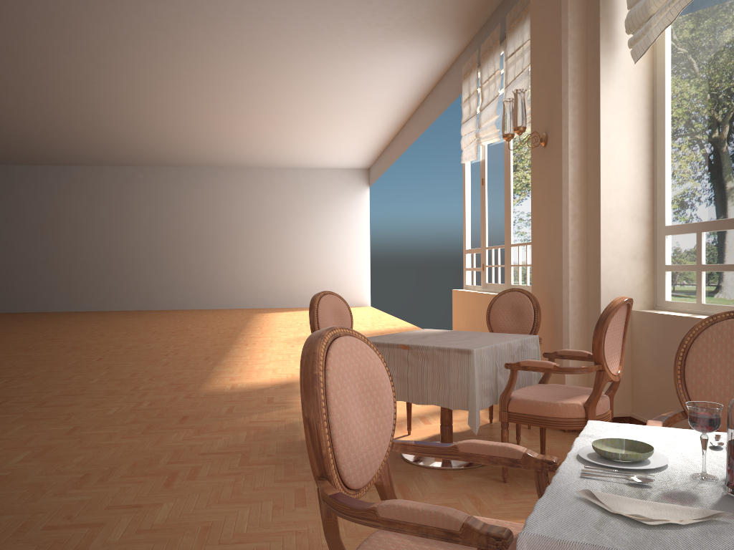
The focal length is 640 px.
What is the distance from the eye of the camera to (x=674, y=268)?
3763 millimetres

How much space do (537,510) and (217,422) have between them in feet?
12.3

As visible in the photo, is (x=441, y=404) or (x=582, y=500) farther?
(x=441, y=404)

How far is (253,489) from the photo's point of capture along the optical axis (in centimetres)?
310

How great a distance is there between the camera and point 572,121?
408cm

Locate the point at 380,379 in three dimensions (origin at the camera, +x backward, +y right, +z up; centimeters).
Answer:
(-160, 4, -24)

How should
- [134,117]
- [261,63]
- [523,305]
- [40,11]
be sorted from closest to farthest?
1. [523,305]
2. [40,11]
3. [261,63]
4. [134,117]

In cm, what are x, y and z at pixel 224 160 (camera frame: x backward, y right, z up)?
(-1675, -375, 324)

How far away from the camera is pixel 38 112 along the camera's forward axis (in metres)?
11.6

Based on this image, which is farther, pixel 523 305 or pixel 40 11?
pixel 40 11

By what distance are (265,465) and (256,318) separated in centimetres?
1100

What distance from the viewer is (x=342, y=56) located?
28.6 feet

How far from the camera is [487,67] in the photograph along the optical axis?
7.08 m

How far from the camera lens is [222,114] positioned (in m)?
11.9

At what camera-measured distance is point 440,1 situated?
6970mm

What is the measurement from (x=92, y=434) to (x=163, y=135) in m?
10.7

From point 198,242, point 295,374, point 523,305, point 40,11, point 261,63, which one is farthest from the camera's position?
point 198,242

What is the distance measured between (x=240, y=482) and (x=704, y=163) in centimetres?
301

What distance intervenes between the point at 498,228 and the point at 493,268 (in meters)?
0.47

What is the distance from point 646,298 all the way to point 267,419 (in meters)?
2.69

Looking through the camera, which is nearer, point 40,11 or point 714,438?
point 714,438

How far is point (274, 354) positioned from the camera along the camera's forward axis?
8.13 meters

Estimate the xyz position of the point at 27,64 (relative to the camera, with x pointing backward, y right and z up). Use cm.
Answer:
(-891, -476, 307)
